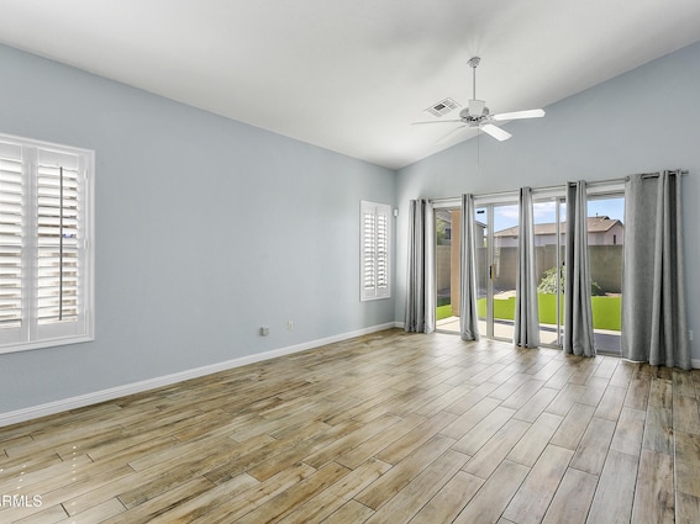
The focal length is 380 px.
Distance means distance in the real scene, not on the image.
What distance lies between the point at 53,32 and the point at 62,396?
293 cm

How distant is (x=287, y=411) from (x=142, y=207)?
7.95ft

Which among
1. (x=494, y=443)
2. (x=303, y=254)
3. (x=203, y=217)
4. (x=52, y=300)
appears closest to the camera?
(x=494, y=443)

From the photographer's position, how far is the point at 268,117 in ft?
15.2

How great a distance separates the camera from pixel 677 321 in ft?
15.2

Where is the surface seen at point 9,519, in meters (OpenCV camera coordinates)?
(-1.74, 1.32, 1.94)

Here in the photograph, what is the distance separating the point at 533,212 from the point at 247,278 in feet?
14.0

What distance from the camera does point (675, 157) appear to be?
4677mm

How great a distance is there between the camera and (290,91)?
4.09 m

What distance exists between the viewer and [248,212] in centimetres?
474

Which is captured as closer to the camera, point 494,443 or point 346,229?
point 494,443

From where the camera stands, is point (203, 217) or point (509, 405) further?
point (203, 217)

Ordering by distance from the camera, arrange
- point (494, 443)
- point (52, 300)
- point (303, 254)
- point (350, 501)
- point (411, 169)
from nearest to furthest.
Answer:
point (350, 501), point (494, 443), point (52, 300), point (303, 254), point (411, 169)

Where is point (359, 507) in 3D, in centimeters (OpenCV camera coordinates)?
(5, 131, 202)

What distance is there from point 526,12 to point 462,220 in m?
3.29

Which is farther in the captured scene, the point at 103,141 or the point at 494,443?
the point at 103,141

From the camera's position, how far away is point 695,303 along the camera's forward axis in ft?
15.1

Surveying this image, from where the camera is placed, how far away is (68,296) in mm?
3300

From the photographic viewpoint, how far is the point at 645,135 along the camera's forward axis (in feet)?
15.9

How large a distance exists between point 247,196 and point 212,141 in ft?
2.44

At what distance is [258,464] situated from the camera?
2456 millimetres

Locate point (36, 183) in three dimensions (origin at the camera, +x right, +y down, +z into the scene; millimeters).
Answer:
(-2581, -650, 3117)

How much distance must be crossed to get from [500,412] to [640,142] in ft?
13.3
